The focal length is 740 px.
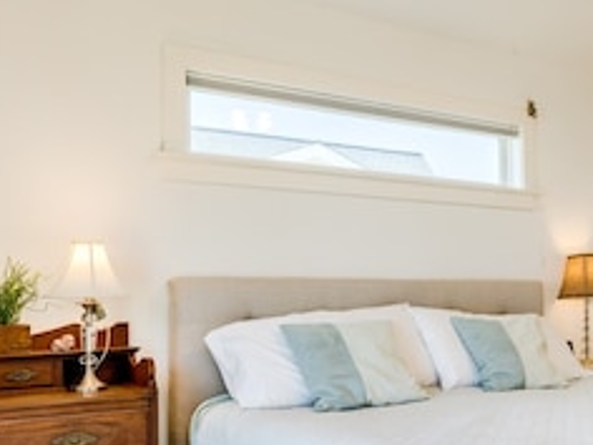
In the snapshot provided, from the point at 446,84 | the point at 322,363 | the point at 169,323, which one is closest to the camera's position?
the point at 322,363

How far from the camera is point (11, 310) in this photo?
2.87m

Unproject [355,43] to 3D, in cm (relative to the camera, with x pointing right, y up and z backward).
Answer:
(31, 84, -369)

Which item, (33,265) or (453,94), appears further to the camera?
(453,94)

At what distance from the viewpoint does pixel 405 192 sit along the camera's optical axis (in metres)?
3.68

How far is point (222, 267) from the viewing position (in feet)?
10.9

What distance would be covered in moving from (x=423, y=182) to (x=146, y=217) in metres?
1.29

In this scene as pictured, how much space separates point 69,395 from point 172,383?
0.52 m

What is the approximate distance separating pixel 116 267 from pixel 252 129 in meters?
0.85

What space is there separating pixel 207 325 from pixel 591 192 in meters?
2.38

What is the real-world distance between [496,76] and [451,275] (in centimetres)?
113

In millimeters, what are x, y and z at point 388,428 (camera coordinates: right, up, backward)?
(257, -578, -2039)

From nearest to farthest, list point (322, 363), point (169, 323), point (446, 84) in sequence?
1. point (322, 363)
2. point (169, 323)
3. point (446, 84)

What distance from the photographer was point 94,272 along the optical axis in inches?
114

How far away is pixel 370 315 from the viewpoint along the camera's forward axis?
315 centimetres

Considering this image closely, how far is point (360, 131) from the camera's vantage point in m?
3.73

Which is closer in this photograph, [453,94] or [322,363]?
[322,363]

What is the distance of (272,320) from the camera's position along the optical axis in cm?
302

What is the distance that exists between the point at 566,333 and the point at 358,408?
79.0 inches

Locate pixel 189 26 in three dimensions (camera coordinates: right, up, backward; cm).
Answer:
(-39, 79, -342)

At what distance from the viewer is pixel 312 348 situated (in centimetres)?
274

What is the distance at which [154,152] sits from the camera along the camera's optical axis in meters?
3.30
